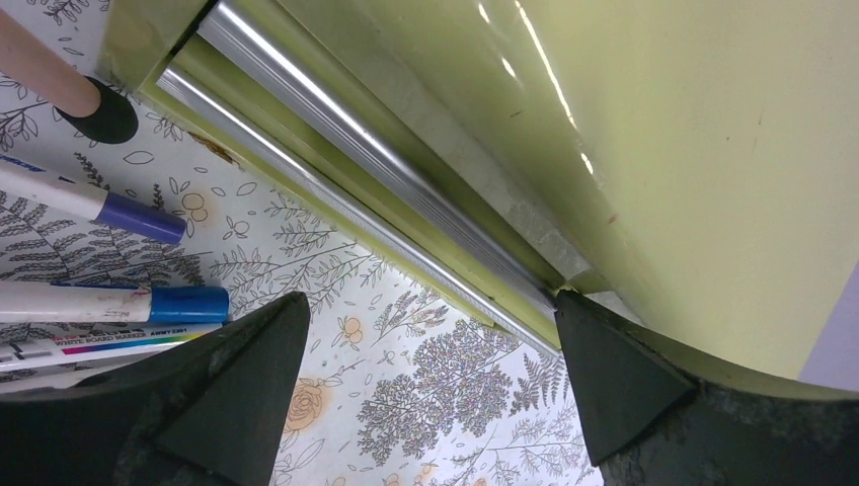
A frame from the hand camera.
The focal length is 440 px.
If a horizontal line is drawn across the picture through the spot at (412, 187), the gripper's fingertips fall below it.
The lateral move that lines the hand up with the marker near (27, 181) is 14.4 centimetres to the left.
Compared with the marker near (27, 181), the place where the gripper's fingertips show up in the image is lower.
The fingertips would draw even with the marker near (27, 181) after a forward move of 3.5 centimetres.
